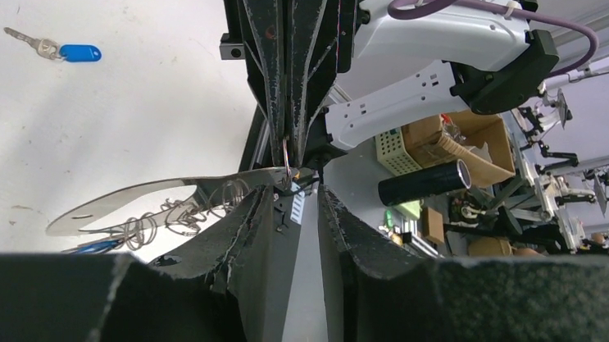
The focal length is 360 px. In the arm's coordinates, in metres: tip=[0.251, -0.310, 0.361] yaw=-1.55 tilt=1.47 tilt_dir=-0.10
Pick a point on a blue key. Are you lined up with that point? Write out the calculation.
Blue key: pixel (77, 52)
Spot straight below the gripper: (44, 286)
Error right in the image ≈ -0.056 m (as if seen from straight overhead; perspective puts the point's pixel right of the landing spot)
Error up in the image ≈ 0.265 m
Image right, in the arm's axes = (cos(yaw), sin(yaw)) = (cos(-1.55), sin(-1.55)) = (0.021, -1.000)
Image up, in the arm's axes = (-sin(yaw), cos(yaw)) = (1.000, 0.021)
Move = error right × image right + error up × image up = -0.056 × (0.021, -1.000) + 0.265 × (1.000, 0.021) = (0.264, 0.062) m
New position = tip + move = (0.251, -0.310) + (0.264, 0.062) = (0.515, -0.248) m
Length of the move = √(0.264² + 0.062²) = 0.271 m
Lined up (within 0.02 m)? 0.271 ≥ 0.02, so no
